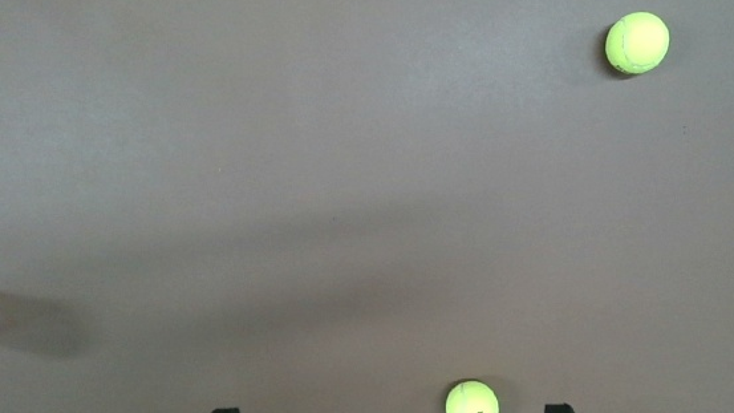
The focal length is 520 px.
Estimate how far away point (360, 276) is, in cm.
66.1
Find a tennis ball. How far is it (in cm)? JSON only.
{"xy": [639, 37], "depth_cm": 55.3}
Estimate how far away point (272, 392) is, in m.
0.692
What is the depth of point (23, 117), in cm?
62.4
